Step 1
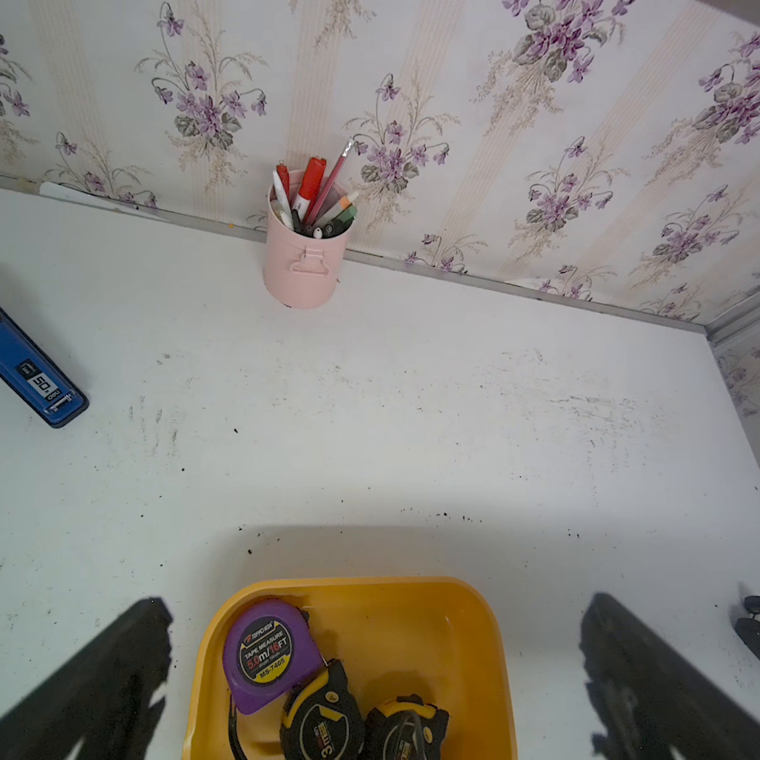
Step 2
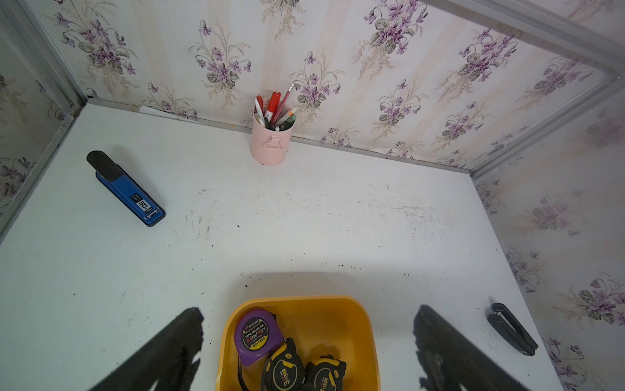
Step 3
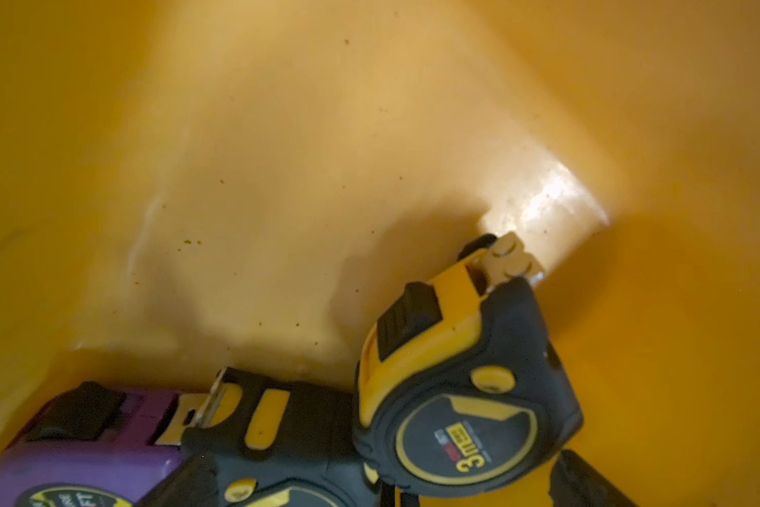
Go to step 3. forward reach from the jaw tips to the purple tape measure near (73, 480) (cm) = 0.7
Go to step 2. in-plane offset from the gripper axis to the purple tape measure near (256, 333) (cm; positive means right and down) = -8.4, 25.9
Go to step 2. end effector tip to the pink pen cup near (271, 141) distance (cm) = 41.4
